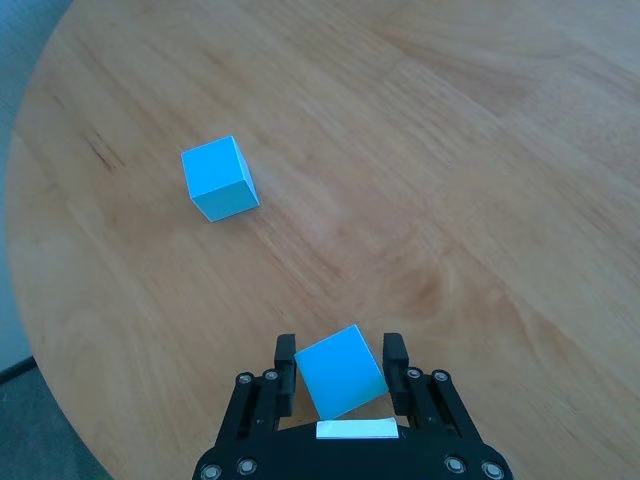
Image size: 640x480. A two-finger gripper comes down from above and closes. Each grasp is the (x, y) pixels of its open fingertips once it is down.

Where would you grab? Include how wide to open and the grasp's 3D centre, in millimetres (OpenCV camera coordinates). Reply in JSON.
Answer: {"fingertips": [[184, 202], [270, 172]], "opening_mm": 52, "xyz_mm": [-51, -33, 226]}

